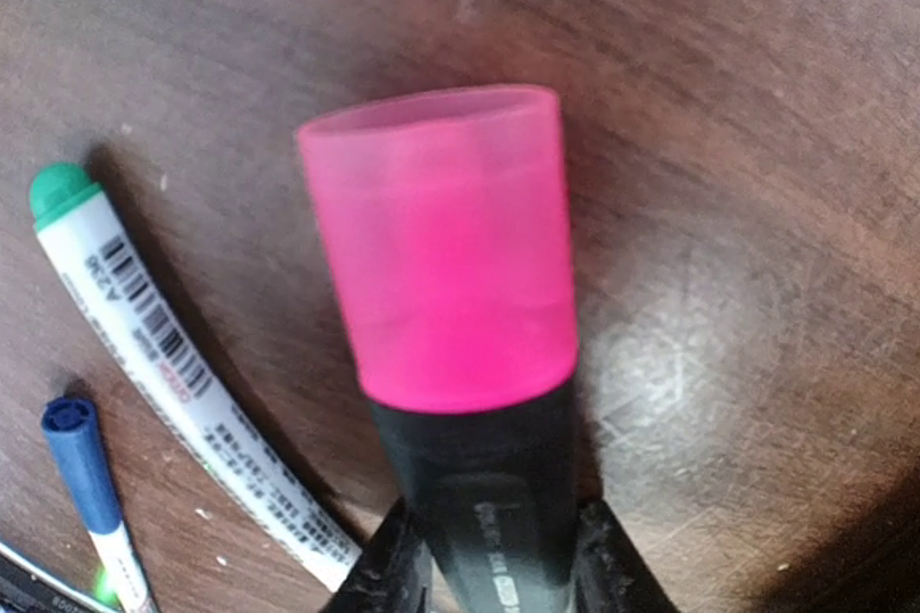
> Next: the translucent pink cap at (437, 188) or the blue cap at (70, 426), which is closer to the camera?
The translucent pink cap.
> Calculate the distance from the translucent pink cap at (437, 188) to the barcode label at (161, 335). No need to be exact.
5 cm.
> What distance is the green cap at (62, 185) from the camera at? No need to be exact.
6 cm.
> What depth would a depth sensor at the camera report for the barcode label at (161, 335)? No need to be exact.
7 cm.
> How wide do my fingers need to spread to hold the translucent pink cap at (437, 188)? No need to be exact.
3 cm.
